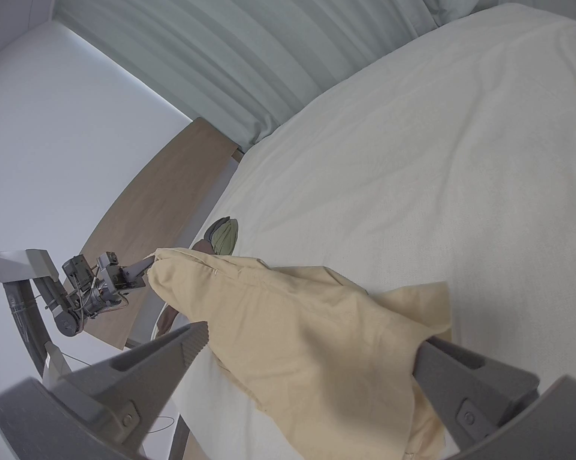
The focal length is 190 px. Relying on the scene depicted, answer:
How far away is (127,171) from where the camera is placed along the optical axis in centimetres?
95.2

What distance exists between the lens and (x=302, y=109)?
1.048 meters

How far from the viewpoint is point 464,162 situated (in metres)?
0.178

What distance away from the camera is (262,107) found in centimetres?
116.3

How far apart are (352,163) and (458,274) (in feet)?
0.936

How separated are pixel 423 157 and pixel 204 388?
561mm

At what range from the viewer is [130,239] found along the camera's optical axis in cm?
84.2

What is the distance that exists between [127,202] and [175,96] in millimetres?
835

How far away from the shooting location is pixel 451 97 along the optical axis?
245 mm

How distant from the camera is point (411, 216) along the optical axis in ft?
0.680

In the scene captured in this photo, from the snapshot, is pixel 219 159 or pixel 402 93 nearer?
pixel 402 93

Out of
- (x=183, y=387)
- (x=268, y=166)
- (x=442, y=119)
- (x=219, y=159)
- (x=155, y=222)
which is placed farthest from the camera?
(x=219, y=159)

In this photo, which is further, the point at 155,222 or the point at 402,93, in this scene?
the point at 155,222

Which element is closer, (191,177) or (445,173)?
(445,173)

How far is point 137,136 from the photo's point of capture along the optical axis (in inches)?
40.03

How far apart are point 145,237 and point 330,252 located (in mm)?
1017

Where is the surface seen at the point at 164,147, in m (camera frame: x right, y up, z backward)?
(-0.793, 0.521, -1.071)

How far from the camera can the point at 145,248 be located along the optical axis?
0.880 m

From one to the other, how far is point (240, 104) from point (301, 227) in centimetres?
119.5

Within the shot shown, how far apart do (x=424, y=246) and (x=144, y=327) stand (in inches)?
44.76

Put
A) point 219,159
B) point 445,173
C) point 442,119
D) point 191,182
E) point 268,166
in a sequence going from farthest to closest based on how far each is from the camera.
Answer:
1. point 219,159
2. point 191,182
3. point 268,166
4. point 442,119
5. point 445,173

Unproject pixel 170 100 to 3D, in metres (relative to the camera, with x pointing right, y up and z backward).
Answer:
(-0.871, 0.939, -1.140)

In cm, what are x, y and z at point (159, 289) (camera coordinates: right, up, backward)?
(-23.3, -10.7, -30.8)
